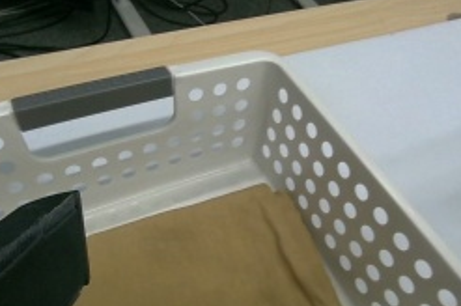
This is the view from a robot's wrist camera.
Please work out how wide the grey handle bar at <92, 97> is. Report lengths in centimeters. around 1.4 cm
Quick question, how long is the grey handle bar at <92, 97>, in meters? around 0.076 m
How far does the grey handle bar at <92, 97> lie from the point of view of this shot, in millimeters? around 198 mm
